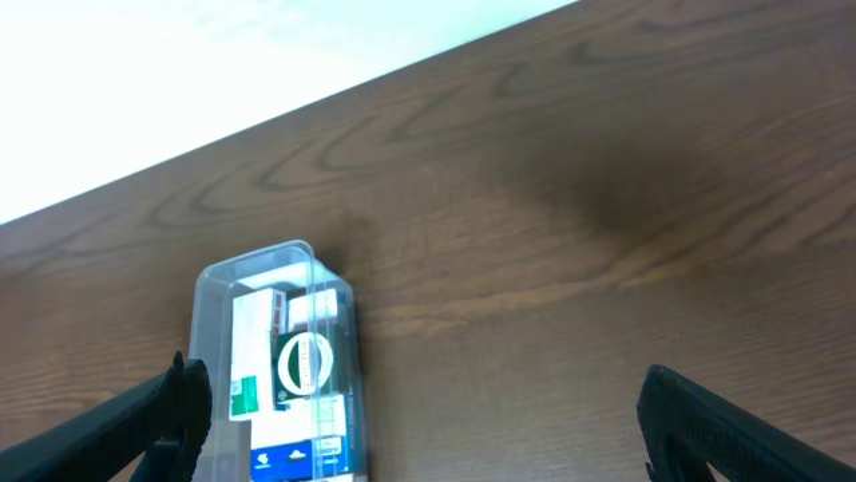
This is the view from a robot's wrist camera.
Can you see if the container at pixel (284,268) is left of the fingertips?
Yes.
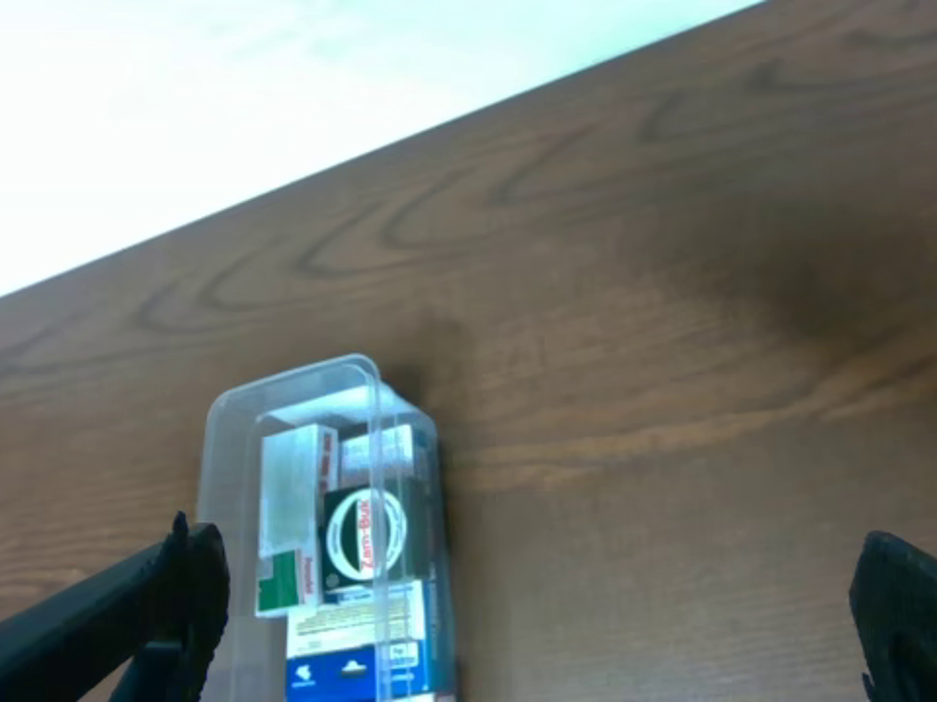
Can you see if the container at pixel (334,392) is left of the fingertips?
Yes.
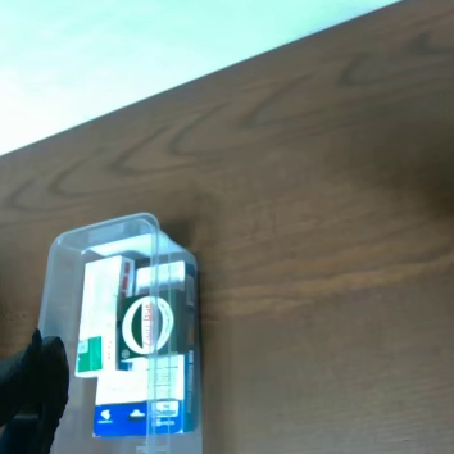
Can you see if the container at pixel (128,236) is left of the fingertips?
Yes.
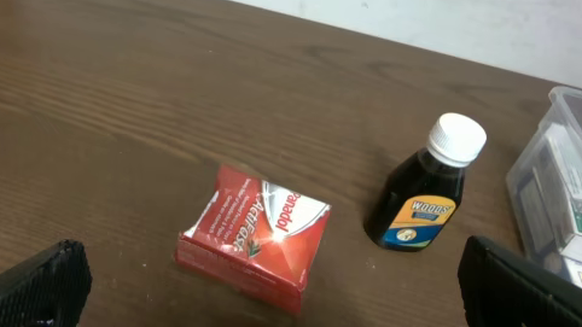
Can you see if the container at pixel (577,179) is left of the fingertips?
No.
